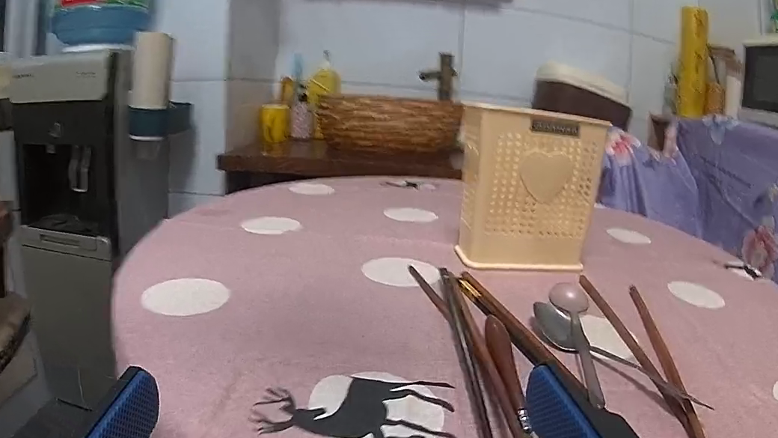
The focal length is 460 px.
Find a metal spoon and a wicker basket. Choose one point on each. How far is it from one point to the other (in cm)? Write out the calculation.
Metal spoon: pixel (550, 323), depth ~ 30.7 cm
Wicker basket: pixel (376, 123), depth ~ 103.2 cm
Difference across the image ~ 32.9 cm
Depth difference = 103.2 - 30.7 = 72.5 cm
Distance = sqrt(difference across the image**2 + depth difference**2) = sqrt(32.9**2 + 72.5**2) = 79.6 cm
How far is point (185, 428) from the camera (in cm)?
20.6
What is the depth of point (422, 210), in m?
0.636
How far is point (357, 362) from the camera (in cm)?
27.6
